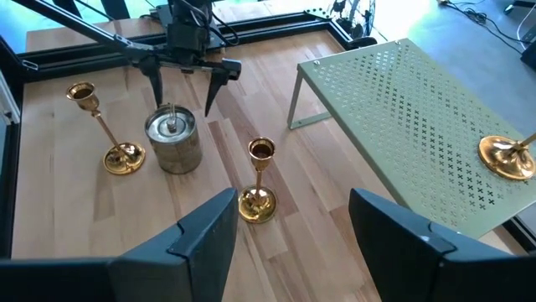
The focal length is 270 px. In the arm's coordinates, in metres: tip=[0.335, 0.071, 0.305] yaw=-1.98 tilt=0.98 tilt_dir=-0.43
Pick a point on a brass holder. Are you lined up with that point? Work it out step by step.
Brass holder: pixel (123, 158)
Spot straight below the gripper: (274, 300)
Offset right in the image ≈ -0.255 m
Offset up in the image ≈ 0.203 m
Image right, in the arm's axes = (cos(yaw), sin(yaw)) = (cos(-1.98), sin(-1.98)) = (-0.398, -0.917)
Image up, in the arm's axes = (-sin(yaw), cos(yaw)) = (0.917, -0.398)
Move = offset right × image right + offset up × image up = -0.255 × (-0.398, -0.917) + 0.203 × (0.917, -0.398) = (0.288, 0.153) m
New position = tip + move = (0.335, 0.071) + (0.288, 0.153) = (0.623, 0.224) m
Distance to move = √(0.288² + 0.153²) = 0.326 m
Lined up (within 0.02 m)? 0.326 ≥ 0.02, so no
